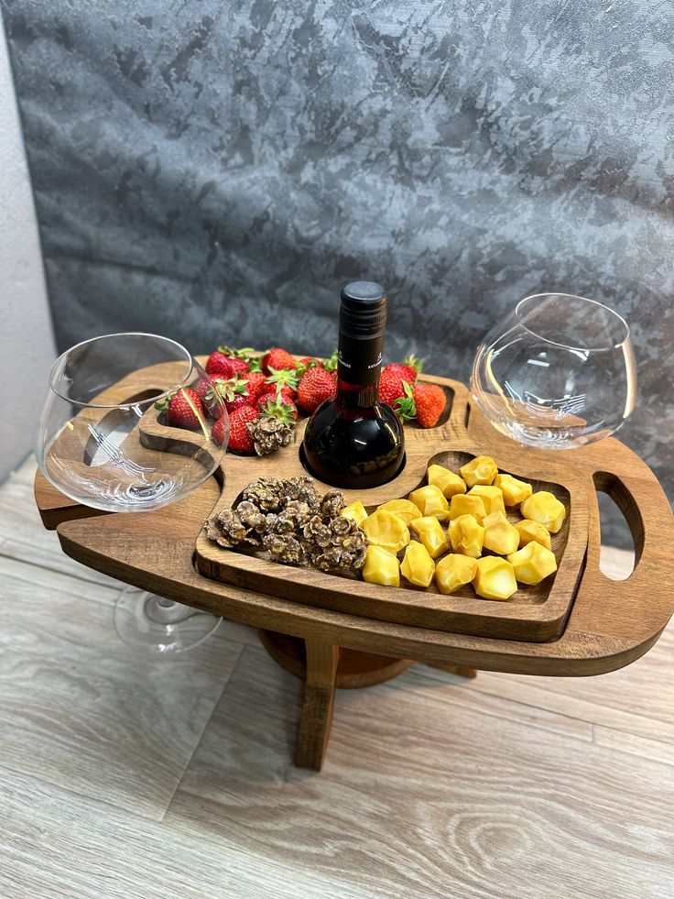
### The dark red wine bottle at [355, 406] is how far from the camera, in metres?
0.724 m

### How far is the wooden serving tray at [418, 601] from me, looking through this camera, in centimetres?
66.2 cm

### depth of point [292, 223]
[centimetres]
96.7 cm

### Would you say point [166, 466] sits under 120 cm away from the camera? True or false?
true

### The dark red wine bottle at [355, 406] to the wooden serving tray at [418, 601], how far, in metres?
0.150 m

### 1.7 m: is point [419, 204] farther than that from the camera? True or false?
false

